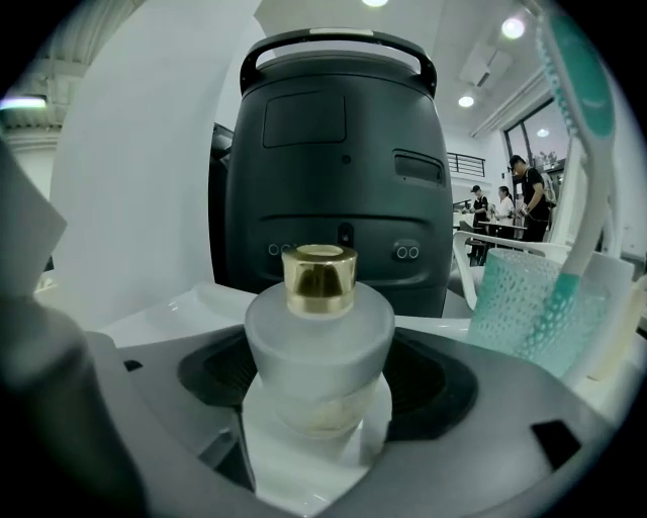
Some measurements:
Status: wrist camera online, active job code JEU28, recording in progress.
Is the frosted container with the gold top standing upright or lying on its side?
The frosted container is standing upright.
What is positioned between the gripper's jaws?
A frosted container with a shiny gold top is between the gripper's jaws.
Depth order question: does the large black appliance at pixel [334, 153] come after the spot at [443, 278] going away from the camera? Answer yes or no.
No.
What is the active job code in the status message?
The active job code is JEU28.
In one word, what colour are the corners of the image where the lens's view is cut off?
Black
